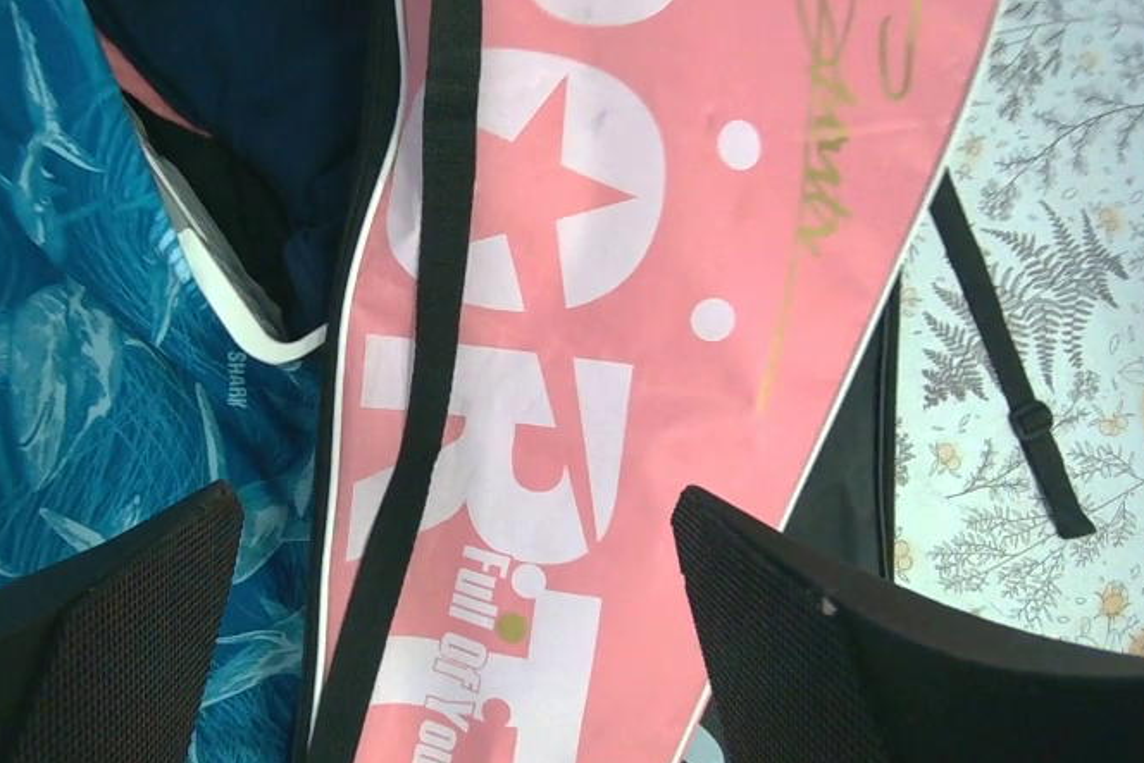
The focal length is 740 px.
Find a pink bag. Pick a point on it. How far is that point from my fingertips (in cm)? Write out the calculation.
Where the fingertips would meet: pixel (459, 497), depth ≈ 14.9 cm
Pink bag: pixel (717, 119), depth ≈ 26.3 cm
Forward = object depth − fingertip depth = 26.3 − 14.9 = 11.4 cm
Right of the fingertips ≈ 9.0 cm
Down from the fingertips ≈ -12.0 cm
Distance = √(forward² + right² + down²) = √(11.4² + 9.0² + (-12.0)²) = 18.8 cm
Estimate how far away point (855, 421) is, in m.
0.341
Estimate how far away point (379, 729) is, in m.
0.290
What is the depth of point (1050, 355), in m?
0.425
